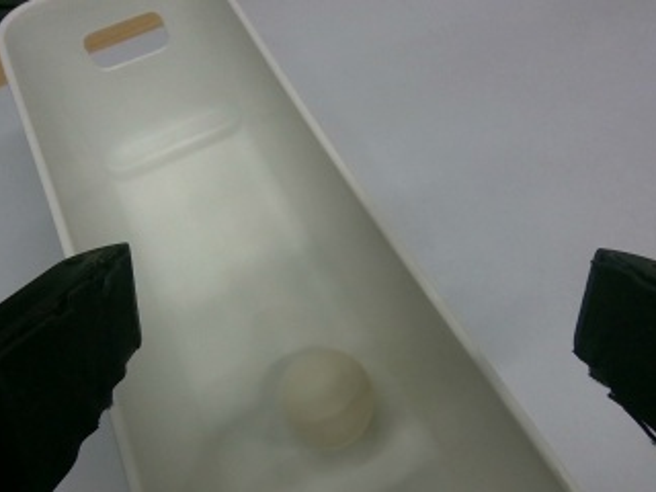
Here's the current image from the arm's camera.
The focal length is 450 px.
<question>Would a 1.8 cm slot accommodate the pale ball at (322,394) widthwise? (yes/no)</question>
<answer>No</answer>
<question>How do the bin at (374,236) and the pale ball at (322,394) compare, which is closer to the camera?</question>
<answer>The bin</answer>
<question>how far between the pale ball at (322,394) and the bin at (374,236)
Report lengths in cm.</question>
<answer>9.4 cm</answer>
